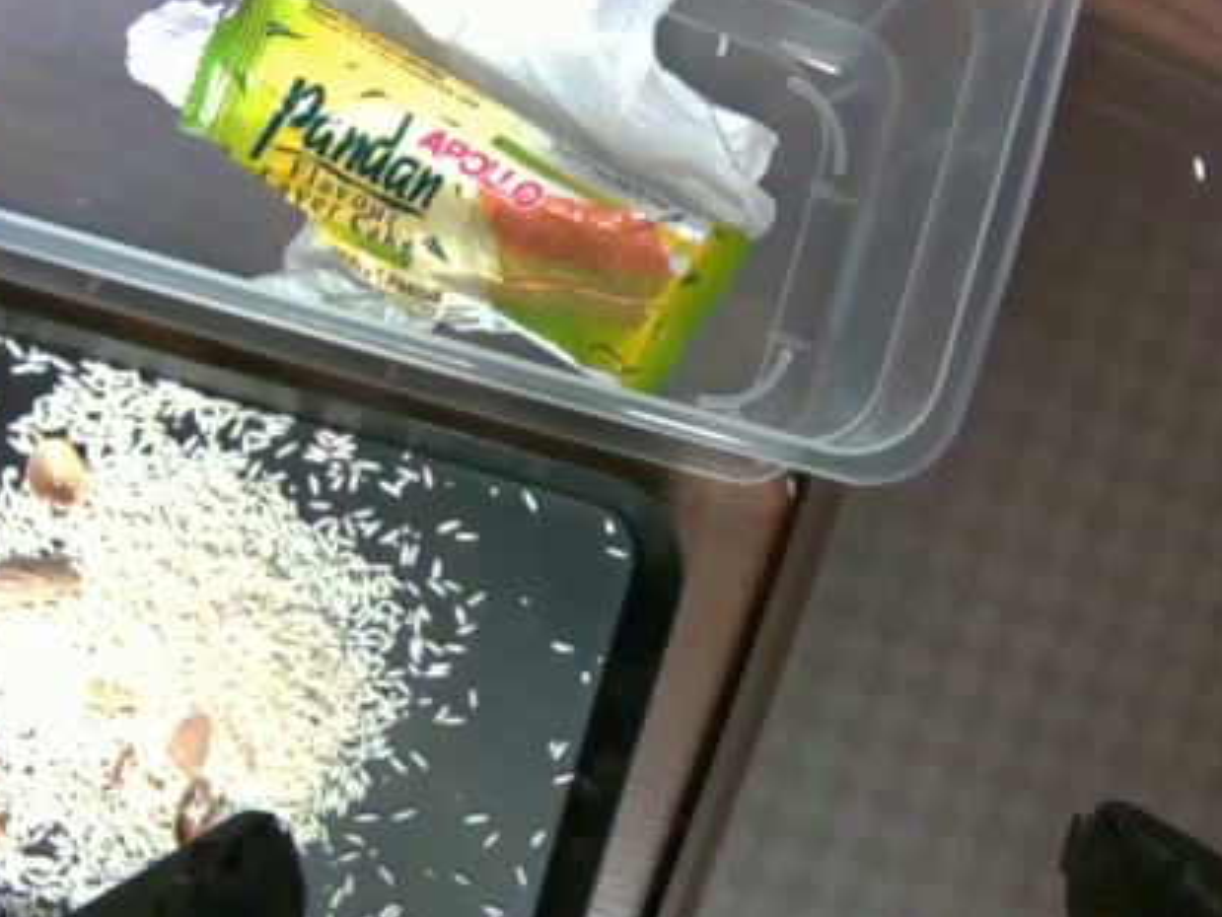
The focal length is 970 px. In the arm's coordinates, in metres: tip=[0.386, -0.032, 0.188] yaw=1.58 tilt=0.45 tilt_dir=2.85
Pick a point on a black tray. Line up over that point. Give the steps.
Black tray: pixel (581, 593)
Spot straight below the gripper: (580, 614)
Error right in the picture ~ 0.000 m
Error up in the picture ~ 0.007 m
Picture right, in the arm's axes = (cos(yaw), sin(yaw)) = (cos(1.58), sin(1.58)) = (-0.009, 1.000)
Picture up, in the arm's axes = (-sin(yaw), cos(yaw)) = (-1.000, -0.009)
Move = error right * picture right + error up * picture up = 0.000 * (-0.009, 1.000) + 0.007 * (-1.000, -0.009) = (-0.007, 0.000) m
Target = tip + move = (0.386, -0.032) + (-0.007, 0.000) = (0.379, -0.032) m
Distance to move = sqrt((-0.007)**2 + 0.000**2) = 0.007 m
Lined up before moving (within 0.02 m)? 0.007 < 0.02, so yes
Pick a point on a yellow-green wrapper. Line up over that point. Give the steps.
Yellow-green wrapper: pixel (463, 208)
Spot straight below the gripper: (580, 614)
Error right in the picture ~ -0.033 m
Error up in the picture ~ 0.110 m
Picture right, in the arm's axes = (cos(yaw), sin(yaw)) = (cos(1.58), sin(1.58)) = (-0.009, 1.000)
Picture up, in the arm's axes = (-sin(yaw), cos(yaw)) = (-1.000, -0.009)
Move = error right * picture right + error up * picture up = -0.033 * (-0.009, 1.000) + 0.110 * (-1.000, -0.009) = (-0.110, -0.034) m
Target = tip + move = (0.386, -0.032) + (-0.110, -0.034) = (0.276, -0.066) m
Distance to move = sqrt((-0.110)**2 + (-0.034)**2) = 0.115 m
Lined up before moving (within 0.02 m)? 0.115 >= 0.02, so no
